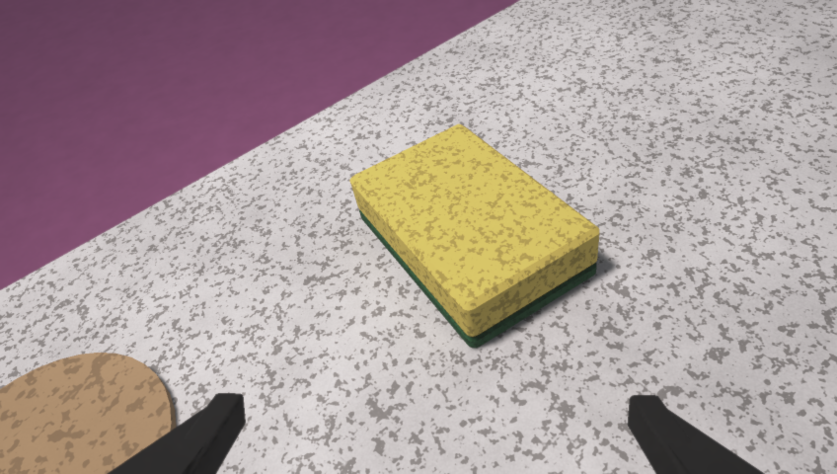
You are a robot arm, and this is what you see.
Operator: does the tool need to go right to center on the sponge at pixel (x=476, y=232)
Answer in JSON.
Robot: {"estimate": true}
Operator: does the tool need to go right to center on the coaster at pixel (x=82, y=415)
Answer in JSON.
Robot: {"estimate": false}
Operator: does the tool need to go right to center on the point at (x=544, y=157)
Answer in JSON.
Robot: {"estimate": true}
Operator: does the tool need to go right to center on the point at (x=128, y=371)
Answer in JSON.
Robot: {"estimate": false}
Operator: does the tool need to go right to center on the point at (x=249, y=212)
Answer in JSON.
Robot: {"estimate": false}
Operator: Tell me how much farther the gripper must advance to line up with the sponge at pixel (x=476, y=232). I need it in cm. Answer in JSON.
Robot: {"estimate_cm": 8.7}
